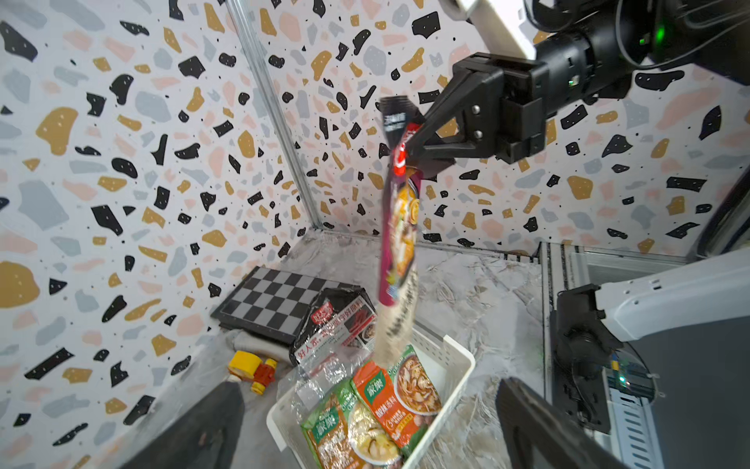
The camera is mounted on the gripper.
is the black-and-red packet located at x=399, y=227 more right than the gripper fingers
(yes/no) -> Yes.
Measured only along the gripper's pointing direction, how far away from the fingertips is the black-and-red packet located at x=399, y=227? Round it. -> 16 cm.
